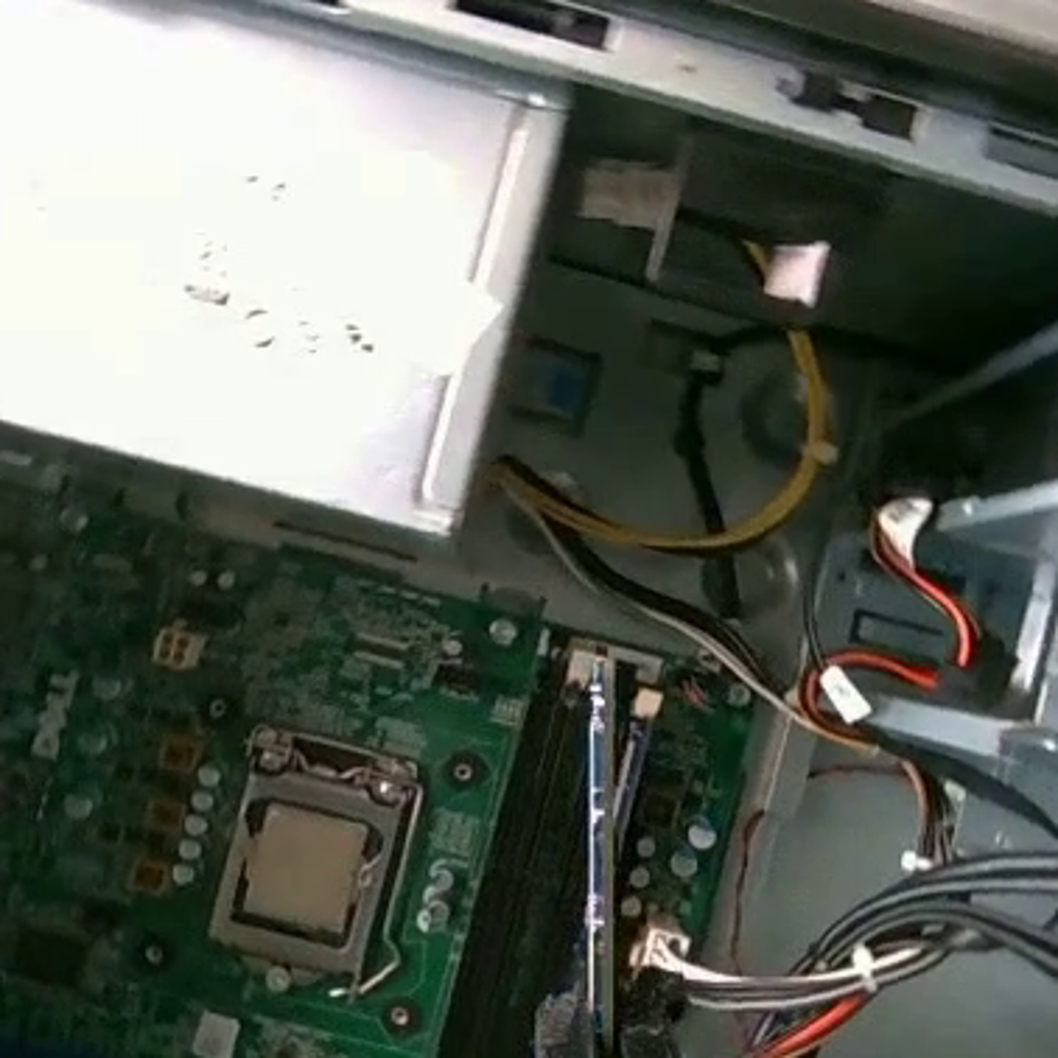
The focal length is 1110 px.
The real width of the CPU socket is roughly 5.0 cm.
Looking through the camera, the CPU socket is about 32.4 cm away.
